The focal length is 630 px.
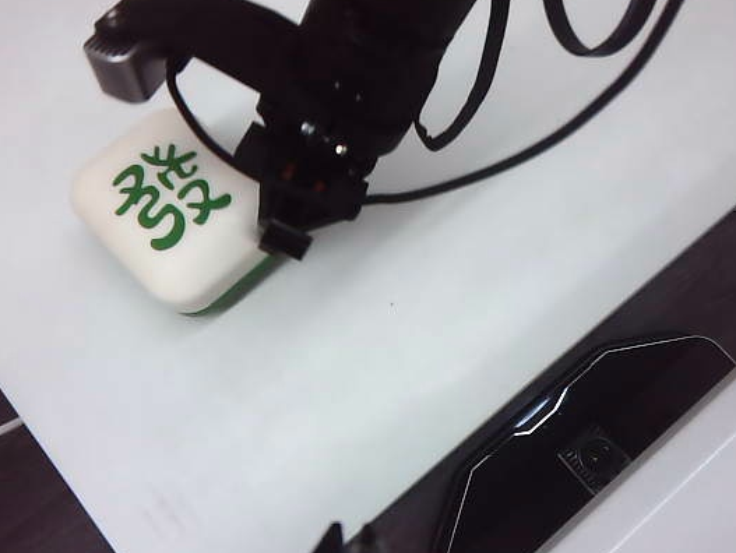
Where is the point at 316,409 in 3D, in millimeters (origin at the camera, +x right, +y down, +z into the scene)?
(-32, 82, 391)

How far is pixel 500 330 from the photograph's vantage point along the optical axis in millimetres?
395

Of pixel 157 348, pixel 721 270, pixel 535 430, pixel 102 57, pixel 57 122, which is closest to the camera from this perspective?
pixel 102 57

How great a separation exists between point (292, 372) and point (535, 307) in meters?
0.159

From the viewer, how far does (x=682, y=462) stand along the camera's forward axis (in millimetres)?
291

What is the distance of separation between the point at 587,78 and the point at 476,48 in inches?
3.12

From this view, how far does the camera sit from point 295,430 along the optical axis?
389 millimetres

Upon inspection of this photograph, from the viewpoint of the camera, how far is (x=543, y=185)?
1.367 ft

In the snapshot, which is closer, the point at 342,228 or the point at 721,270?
the point at 342,228

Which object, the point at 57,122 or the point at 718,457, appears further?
the point at 57,122

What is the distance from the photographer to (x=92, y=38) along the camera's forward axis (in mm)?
269

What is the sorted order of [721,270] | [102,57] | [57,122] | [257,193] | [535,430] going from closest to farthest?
[102,57]
[257,193]
[57,122]
[535,430]
[721,270]

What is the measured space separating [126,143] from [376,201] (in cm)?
15.2

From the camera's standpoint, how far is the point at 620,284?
1.299 feet

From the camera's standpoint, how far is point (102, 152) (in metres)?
0.382

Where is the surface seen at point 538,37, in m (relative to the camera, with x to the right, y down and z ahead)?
(0.120, -0.168, 0.444)

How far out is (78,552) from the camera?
1.047 metres

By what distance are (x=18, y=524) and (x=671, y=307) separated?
3.743 ft

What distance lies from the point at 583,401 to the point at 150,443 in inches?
28.09

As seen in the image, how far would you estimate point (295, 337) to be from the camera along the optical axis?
1.323ft

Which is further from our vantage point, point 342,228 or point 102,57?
point 342,228

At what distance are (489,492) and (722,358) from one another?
41.7cm

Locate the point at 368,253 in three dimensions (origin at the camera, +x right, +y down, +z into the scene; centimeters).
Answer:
(0.0, -1.5, 41.3)
